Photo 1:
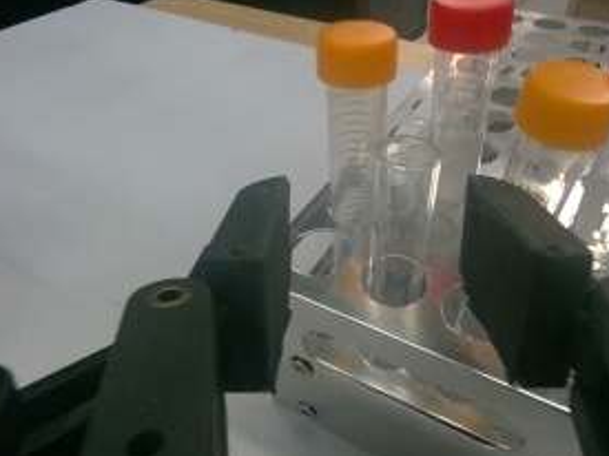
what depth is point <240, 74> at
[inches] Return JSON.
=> {"estimate_in": 15.6}
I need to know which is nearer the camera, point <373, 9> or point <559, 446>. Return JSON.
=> {"estimate": "point <559, 446>"}
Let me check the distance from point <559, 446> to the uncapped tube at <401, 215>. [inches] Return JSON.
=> {"estimate_in": 2.6}
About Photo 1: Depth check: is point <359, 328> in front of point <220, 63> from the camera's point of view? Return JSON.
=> {"estimate": true}
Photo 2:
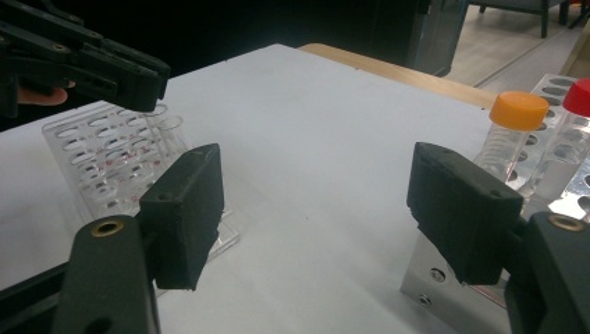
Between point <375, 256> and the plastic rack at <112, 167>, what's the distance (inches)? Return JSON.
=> {"estimate_in": 7.8}
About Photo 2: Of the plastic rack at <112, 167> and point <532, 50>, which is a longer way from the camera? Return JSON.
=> {"estimate": "point <532, 50>"}
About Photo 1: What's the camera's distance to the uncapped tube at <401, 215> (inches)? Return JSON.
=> {"estimate_in": 4.7}
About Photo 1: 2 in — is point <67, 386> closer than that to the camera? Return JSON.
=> {"estimate": false}
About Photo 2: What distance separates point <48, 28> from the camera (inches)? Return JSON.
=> {"estimate_in": 6.7}
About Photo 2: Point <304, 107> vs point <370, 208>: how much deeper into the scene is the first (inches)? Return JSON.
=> {"estimate_in": 5.5}
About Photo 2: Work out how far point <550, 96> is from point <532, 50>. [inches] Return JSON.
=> {"estimate_in": 116.9}
